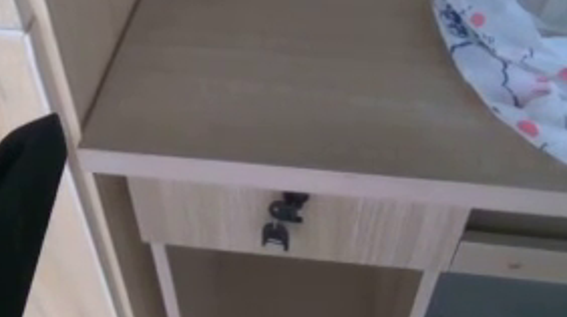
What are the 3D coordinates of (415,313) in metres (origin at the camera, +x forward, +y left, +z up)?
(0.685, -0.137, -0.162)

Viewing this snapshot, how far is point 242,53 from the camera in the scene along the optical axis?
1.878ft

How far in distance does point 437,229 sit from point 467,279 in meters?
0.667

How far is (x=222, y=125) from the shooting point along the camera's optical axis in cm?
51.7

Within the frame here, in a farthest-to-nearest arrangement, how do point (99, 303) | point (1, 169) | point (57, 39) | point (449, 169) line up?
1. point (99, 303)
2. point (449, 169)
3. point (57, 39)
4. point (1, 169)

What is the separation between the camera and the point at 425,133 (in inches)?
20.49

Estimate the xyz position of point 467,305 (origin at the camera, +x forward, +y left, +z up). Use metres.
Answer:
(1.133, -0.314, -0.254)

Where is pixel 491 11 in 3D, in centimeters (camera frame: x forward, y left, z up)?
(49.9, -15.6, 11.0)

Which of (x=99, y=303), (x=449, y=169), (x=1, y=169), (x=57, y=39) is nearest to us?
(x=1, y=169)

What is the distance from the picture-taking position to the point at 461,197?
495 millimetres

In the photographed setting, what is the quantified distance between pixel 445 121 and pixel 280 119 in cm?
13.1

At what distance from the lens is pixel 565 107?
0.489 meters

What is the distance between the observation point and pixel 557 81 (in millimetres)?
483

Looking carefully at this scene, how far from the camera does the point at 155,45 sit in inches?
22.68

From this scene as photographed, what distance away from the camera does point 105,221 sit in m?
0.579

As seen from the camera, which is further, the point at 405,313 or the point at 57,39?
the point at 405,313

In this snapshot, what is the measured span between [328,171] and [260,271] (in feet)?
1.863

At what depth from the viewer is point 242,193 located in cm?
52.3

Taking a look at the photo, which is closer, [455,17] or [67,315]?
[455,17]

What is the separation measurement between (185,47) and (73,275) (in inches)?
9.74

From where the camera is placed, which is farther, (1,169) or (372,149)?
(372,149)

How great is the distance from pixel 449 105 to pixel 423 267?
15.2cm

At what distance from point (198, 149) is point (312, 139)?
88 millimetres
